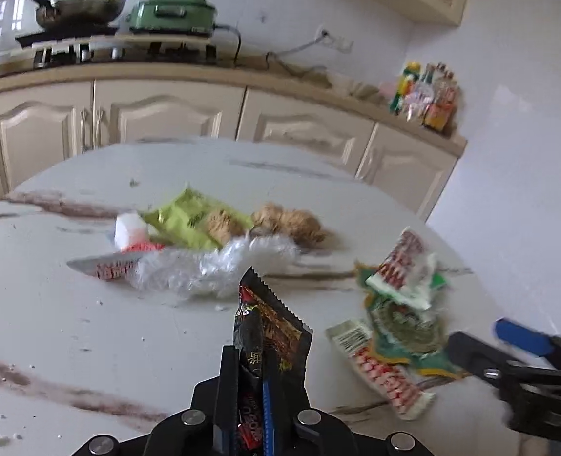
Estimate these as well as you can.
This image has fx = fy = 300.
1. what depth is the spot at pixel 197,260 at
The depth is 19.6 cm.
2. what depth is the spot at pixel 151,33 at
The depth is 70.8 cm.
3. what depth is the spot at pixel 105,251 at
The depth is 18.9 cm.
